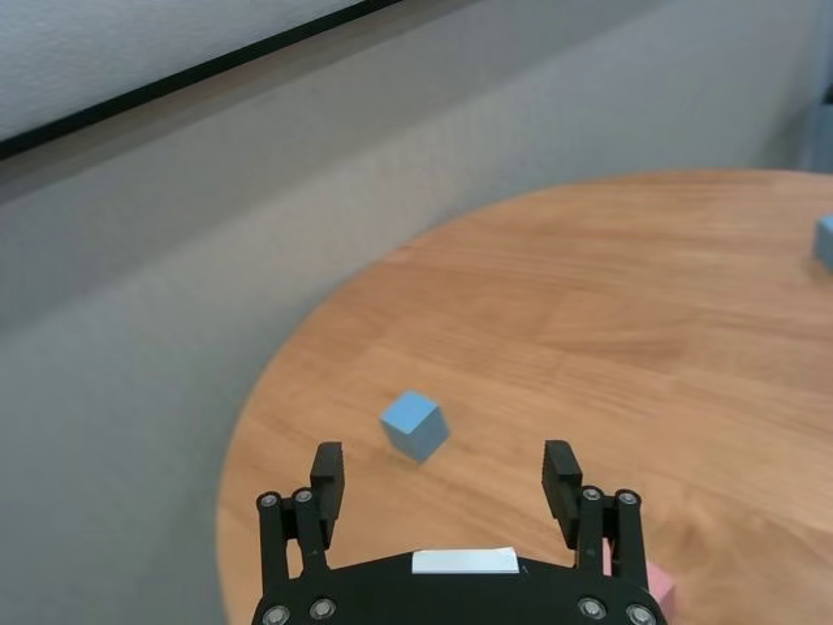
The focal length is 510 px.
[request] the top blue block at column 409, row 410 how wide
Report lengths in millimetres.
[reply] 29 millimetres, roughly.
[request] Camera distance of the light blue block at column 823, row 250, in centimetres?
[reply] The light blue block at column 823, row 250 sits about 37.1 centimetres away.
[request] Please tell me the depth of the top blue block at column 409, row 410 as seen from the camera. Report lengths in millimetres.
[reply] About 337 millimetres from the camera.
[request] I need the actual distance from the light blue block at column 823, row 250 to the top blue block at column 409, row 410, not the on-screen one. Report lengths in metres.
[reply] That's roughly 0.325 metres.
